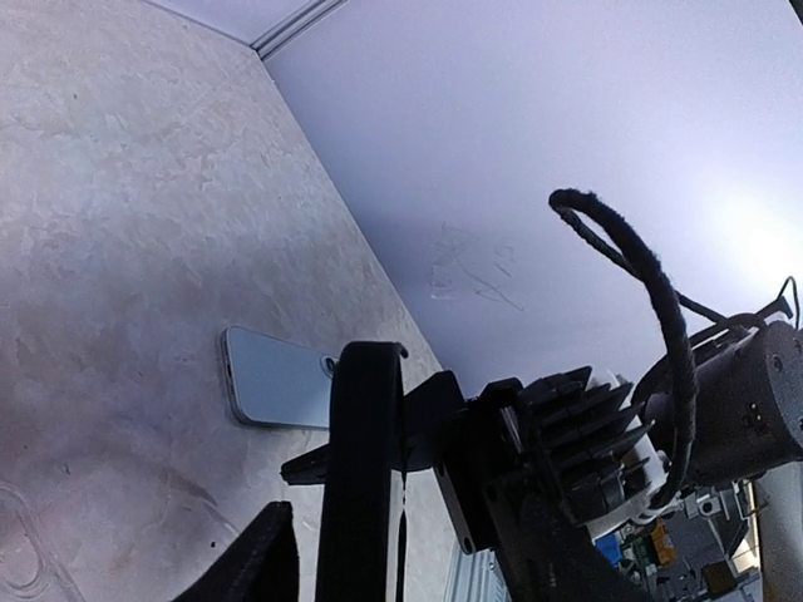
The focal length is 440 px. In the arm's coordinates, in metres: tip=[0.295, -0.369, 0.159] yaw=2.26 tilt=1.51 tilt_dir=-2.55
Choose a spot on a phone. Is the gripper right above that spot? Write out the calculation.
Phone: pixel (280, 379)
Where the gripper would land: (408, 520)
Gap right in the image ≈ 0.051 m, ignoring height (the point only appears left of the landing spot because of the viewpoint)
Gap up in the image ≈ 0.182 m
Image right, in the arm's axes = (cos(yaw), sin(yaw)) = (cos(2.26), sin(2.26)) = (-0.636, 0.772)
Image up, in the arm's axes = (-sin(yaw), cos(yaw)) = (-0.772, -0.636)
Move = gap right · image right + gap up · image up = 0.051 · (-0.636, 0.772) + 0.182 · (-0.772, -0.636) = (-0.173, -0.076) m
Target = tip + move = (0.295, -0.369) + (-0.173, -0.076) = (0.122, -0.445) m
Distance to move = √((-0.173)² + (-0.076)²) = 0.189 m
Lined up (within 0.02 m)? 0.189 ≥ 0.02, so no
